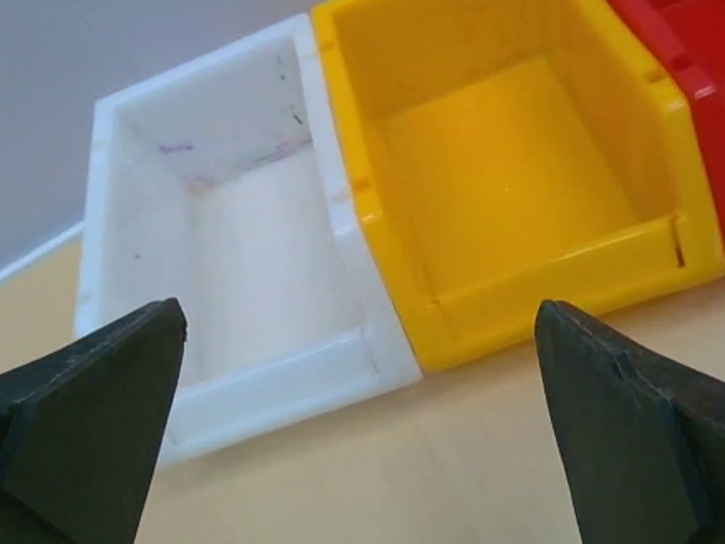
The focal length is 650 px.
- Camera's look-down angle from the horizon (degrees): 54
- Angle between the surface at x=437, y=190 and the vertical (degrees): 87
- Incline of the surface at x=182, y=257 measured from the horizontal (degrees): 86
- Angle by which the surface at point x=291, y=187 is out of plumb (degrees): 88
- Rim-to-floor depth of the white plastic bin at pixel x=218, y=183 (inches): 3.0
